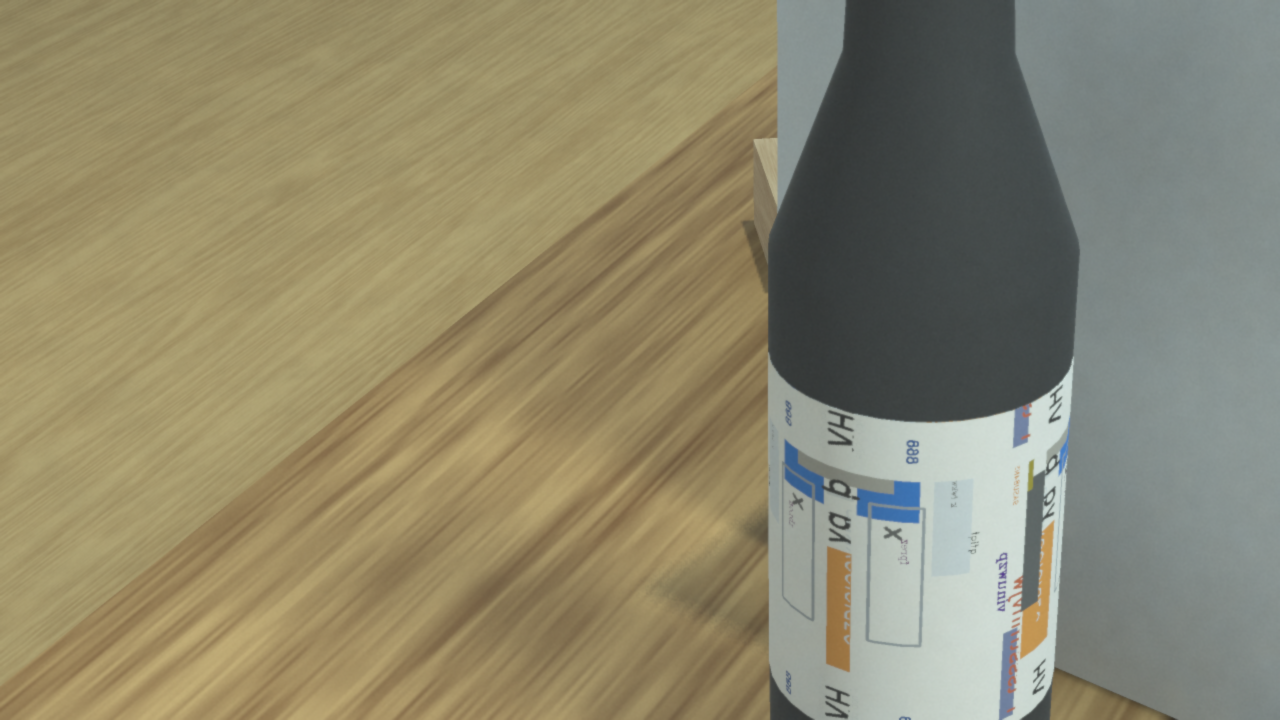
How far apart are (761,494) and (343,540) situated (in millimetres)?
113

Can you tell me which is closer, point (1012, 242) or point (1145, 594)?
point (1012, 242)

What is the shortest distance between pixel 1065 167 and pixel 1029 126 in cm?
7.4

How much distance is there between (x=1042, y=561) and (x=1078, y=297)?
0.074 metres

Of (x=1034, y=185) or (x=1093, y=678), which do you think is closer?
(x=1034, y=185)

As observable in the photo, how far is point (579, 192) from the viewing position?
2.282 metres

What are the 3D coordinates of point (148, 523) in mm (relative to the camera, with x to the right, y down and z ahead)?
(-364, 121, 1781)

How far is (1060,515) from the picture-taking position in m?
0.482

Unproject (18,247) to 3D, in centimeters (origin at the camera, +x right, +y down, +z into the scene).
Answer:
(-57.2, -10.3, 221.1)

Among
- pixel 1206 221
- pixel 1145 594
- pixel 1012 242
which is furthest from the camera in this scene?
pixel 1145 594

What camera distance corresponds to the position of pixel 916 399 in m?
0.448

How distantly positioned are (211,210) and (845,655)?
1856 mm

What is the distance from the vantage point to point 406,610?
1.983 ft

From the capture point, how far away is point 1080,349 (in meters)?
0.532

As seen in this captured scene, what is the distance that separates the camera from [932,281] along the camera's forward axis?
43.8 cm

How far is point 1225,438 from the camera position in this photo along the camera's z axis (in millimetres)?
515

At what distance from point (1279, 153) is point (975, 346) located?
84mm

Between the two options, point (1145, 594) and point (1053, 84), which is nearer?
point (1053, 84)

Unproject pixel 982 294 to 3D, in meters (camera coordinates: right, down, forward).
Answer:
(0.063, -0.012, 0.440)

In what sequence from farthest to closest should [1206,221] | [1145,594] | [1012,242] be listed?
[1145,594] > [1206,221] > [1012,242]

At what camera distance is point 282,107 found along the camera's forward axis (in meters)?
2.493

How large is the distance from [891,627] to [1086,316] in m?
0.096

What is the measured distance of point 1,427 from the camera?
191.5 cm
